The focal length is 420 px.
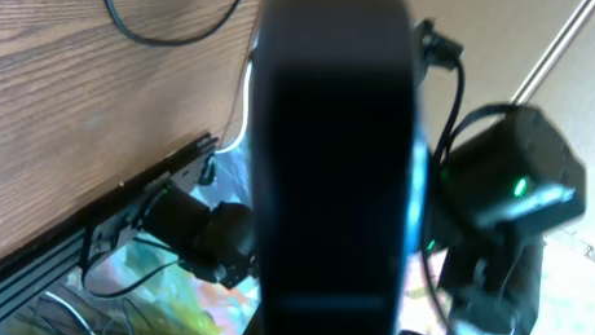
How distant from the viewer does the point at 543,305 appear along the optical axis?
1008 millimetres

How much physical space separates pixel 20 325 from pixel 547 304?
133.6 centimetres

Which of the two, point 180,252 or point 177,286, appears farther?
point 177,286

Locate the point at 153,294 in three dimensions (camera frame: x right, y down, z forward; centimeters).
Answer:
(-49.4, 43.5, 149.6)

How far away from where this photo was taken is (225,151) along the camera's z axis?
2.362ft

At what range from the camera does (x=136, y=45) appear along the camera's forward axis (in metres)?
0.366

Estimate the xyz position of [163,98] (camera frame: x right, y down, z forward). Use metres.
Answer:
(-0.144, -0.074, 0.458)

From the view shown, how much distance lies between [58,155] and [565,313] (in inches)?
44.45

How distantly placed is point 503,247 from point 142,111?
0.353 m

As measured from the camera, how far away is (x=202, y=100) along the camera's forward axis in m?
0.546

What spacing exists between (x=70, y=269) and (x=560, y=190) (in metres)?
0.434

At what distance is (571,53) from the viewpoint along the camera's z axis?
76.6cm

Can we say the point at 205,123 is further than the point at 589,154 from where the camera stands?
No

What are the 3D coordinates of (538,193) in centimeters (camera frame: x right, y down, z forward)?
(14.0, 1.5, 23.6)

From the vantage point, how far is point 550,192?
0.765ft

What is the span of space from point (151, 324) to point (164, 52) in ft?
4.055

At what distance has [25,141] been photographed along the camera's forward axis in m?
0.314

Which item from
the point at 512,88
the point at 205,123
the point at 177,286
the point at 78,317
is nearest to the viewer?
the point at 205,123

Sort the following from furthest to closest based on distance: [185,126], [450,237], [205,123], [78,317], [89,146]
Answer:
[78,317]
[205,123]
[185,126]
[89,146]
[450,237]

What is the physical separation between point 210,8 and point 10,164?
0.238 metres

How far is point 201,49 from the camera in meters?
0.472

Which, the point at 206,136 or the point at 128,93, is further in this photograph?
the point at 206,136

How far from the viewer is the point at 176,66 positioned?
443mm
